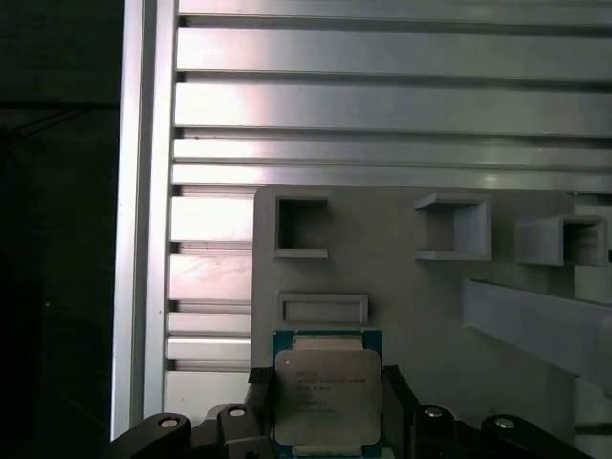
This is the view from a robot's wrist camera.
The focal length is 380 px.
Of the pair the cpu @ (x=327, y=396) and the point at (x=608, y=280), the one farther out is the point at (x=608, y=280).
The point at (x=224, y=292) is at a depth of 0.260 m.
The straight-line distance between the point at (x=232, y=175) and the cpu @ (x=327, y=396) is 0.165 m.
